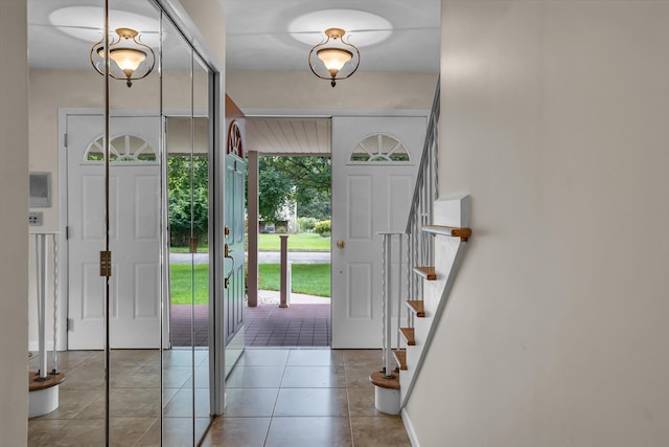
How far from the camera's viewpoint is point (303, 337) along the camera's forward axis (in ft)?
16.5

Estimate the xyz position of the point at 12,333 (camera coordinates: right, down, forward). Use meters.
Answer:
(-0.60, 0.21, 0.88)

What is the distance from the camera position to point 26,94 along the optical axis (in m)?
0.94

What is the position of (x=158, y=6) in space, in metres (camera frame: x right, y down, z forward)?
(-0.72, -0.88, 1.92)

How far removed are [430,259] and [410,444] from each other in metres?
1.03

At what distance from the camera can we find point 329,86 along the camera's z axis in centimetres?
441

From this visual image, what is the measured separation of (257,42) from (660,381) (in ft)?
11.7

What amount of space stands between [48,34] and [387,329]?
255 centimetres

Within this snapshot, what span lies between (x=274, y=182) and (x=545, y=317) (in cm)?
1194

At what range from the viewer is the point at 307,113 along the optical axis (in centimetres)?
446

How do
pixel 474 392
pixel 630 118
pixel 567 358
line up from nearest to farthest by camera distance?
1. pixel 630 118
2. pixel 567 358
3. pixel 474 392

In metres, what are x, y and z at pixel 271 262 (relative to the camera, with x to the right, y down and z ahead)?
(-1.70, 1.04, 12.61)

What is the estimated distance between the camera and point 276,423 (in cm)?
291

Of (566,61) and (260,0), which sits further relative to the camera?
(260,0)

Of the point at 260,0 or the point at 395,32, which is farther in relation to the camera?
the point at 395,32

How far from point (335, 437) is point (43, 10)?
8.14 ft

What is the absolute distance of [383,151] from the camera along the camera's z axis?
14.7ft

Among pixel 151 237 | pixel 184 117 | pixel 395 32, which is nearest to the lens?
pixel 151 237

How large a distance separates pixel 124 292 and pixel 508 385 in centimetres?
124

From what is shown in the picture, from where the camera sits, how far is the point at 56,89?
1.14m

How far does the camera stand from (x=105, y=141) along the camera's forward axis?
145cm

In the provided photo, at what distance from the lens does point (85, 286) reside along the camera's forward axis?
1.34 metres

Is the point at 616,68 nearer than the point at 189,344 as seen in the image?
Yes
